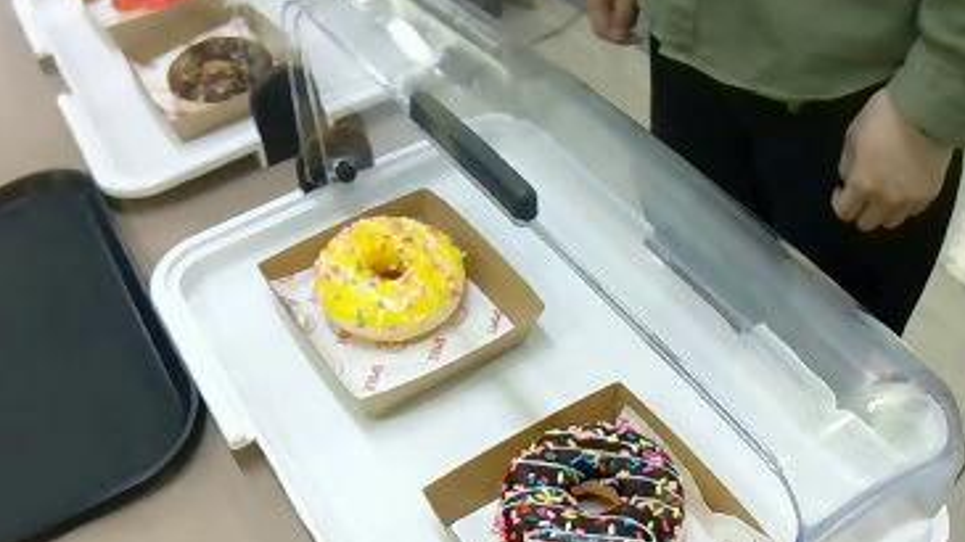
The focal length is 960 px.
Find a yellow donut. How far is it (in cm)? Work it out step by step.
Location: (392, 273)
Edges: (318, 278), (463, 278)
Apparent size = 463 - 318 = 145 px
Physical size ~ 9.0 cm
Distance from the camera = focal length * physical size / apparent size = 960 * 9.0 / 145 = 59.6 cm
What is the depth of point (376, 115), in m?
0.766
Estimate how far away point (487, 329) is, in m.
0.590
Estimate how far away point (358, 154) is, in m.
0.656
